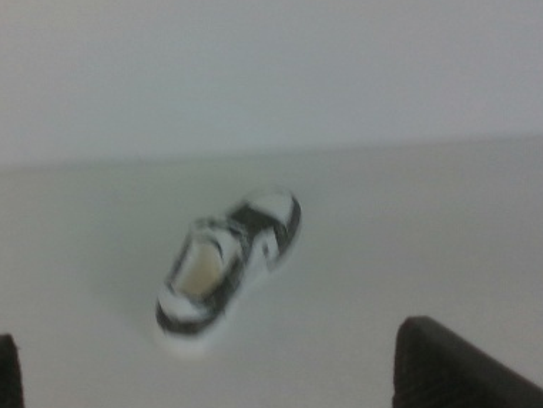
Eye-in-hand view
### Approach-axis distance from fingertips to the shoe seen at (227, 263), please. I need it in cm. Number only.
28.6

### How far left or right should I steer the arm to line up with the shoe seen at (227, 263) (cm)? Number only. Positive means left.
-2.0

